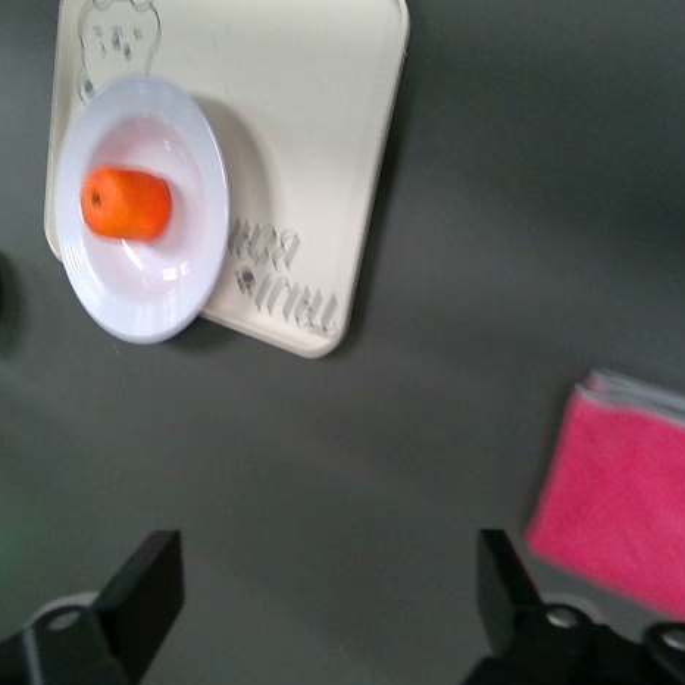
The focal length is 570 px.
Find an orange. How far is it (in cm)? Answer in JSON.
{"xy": [127, 205], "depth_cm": 46.4}
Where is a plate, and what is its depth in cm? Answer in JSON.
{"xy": [197, 266], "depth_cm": 48.8}
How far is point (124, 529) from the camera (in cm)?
60.0
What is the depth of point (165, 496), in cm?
55.9
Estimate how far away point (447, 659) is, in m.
0.418
